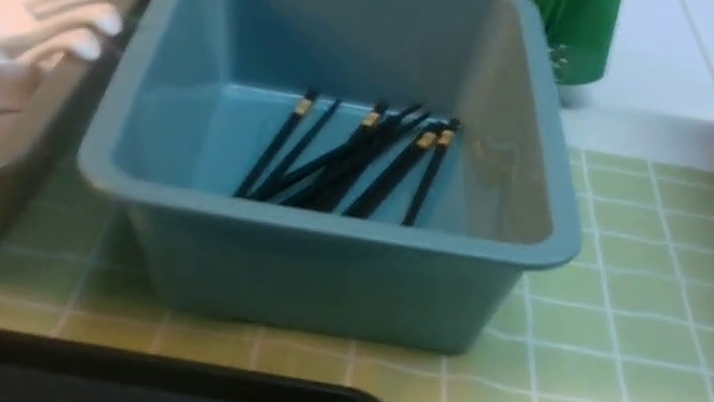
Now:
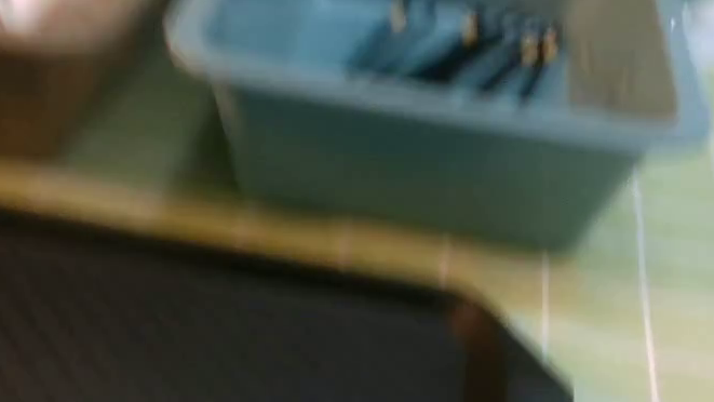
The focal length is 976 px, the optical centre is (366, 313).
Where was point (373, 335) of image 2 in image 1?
out of view
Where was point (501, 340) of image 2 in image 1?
out of view
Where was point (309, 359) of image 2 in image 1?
out of view
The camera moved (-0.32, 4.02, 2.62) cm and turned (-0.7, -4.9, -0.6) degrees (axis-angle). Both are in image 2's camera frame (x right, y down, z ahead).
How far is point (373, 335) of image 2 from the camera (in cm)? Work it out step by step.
In image 1: out of view, so can't triangulate
Estimated depth ≈ 36.9 cm
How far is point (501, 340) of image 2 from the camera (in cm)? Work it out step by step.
In image 1: out of view, so can't triangulate
Estimated depth ≈ 35.8 cm
